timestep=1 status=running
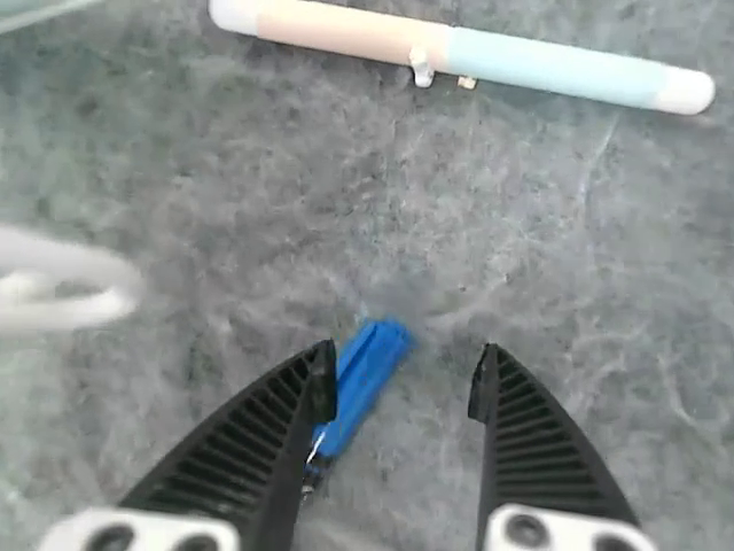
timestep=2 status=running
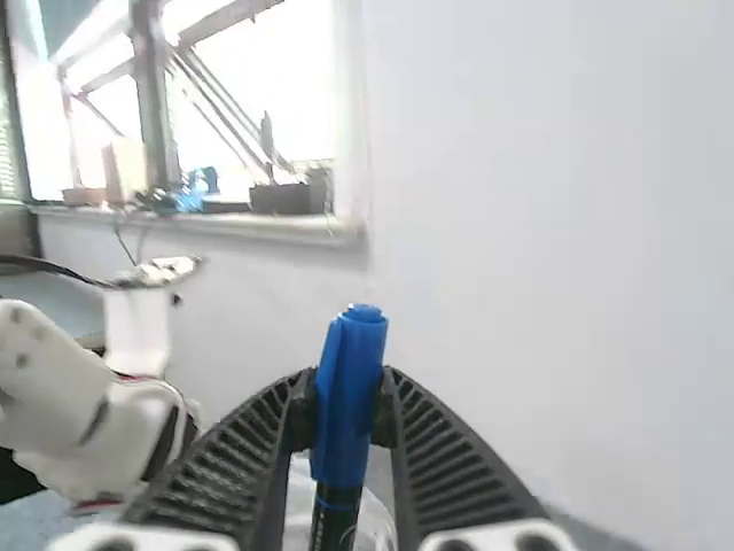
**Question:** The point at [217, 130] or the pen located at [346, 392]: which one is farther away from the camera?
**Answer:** the point at [217, 130]

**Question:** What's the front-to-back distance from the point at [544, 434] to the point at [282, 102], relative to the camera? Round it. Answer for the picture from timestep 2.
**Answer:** 13 inches

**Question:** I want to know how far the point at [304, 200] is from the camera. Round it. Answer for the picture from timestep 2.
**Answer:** 30 inches

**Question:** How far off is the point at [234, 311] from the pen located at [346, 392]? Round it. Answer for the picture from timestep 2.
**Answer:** 34 inches

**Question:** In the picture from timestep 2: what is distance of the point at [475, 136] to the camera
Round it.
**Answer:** 21 inches

